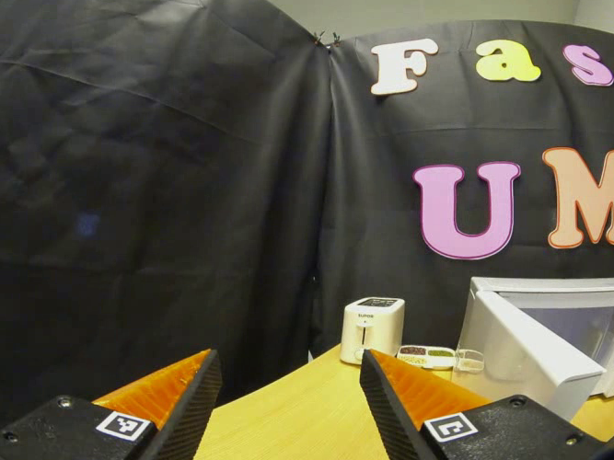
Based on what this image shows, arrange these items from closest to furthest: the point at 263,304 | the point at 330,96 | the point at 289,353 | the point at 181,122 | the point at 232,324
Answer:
the point at 181,122 < the point at 232,324 < the point at 263,304 < the point at 289,353 < the point at 330,96

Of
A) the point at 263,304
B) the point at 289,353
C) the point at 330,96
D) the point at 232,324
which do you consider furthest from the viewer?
the point at 330,96

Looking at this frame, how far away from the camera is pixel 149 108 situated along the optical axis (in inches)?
18.21

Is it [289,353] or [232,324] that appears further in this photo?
[289,353]

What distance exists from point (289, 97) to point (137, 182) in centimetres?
58.7

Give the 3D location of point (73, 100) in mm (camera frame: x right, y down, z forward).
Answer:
(-388, -246, 330)

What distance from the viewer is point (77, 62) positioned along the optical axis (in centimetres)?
31.7

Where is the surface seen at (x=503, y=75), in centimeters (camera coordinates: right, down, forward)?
(65.4, -56.4, 67.8)

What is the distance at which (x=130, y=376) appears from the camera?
0.405 metres

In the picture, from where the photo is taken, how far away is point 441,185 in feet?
2.596

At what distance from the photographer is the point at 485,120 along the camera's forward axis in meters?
0.717

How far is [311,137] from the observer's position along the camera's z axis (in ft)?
3.027

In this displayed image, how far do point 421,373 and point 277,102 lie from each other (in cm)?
84.9

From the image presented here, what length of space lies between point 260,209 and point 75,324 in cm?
50.3

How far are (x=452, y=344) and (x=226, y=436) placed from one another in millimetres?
683

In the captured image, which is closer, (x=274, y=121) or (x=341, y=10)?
(x=274, y=121)

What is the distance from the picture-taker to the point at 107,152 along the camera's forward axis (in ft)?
1.315

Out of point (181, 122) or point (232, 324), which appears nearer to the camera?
point (181, 122)

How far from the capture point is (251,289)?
67.9 cm

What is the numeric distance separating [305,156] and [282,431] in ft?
2.659

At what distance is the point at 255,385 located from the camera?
678 millimetres

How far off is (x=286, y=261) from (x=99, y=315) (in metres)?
0.514

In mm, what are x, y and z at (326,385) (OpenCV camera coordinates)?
(41, 344, 499)
